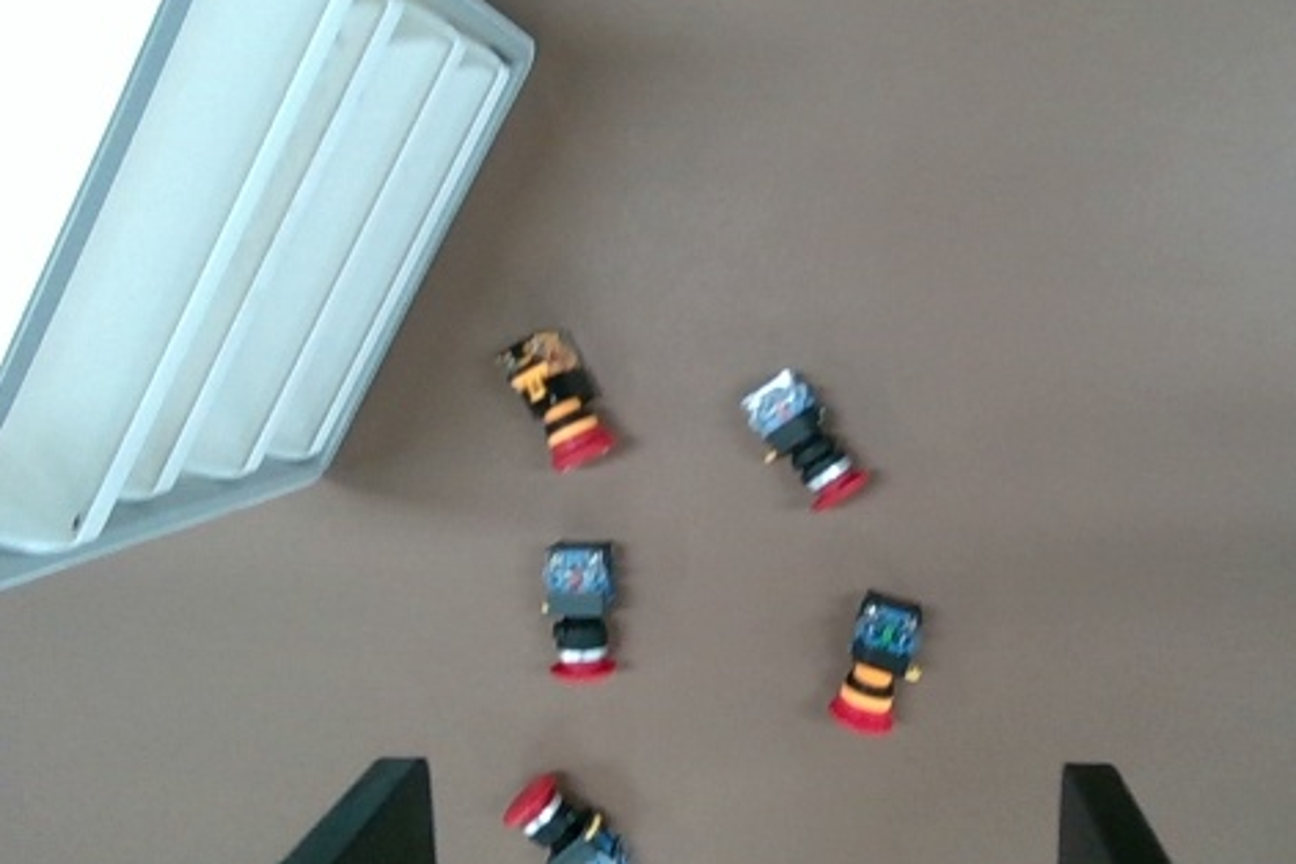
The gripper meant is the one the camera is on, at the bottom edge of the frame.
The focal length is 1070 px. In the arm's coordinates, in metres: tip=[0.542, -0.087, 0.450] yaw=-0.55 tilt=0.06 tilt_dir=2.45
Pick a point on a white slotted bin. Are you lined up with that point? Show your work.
White slotted bin: pixel (268, 100)
Where the gripper would land: (838, 471)
Error right in the image ≈ -0.205 m
Error up in the image ≈ 0.168 m
Image right, in the arm's axes = (cos(yaw), sin(yaw)) = (cos(-0.55), sin(-0.55)) = (0.853, -0.523)
Image up, in the arm's axes = (-sin(yaw), cos(yaw)) = (0.523, 0.853)
Move = error right * image right + error up * image up = -0.205 * (0.853, -0.523) + 0.168 * (0.523, 0.853) = (-0.087, 0.251) m
New position = tip + move = (0.542, -0.087) + (-0.087, 0.251) = (0.455, 0.164) m
Length of the move = sqrt((-0.087)^2 + 0.251^2) = 0.266 m
Lined up (within 0.02 m)? 0.266 >= 0.02, so no
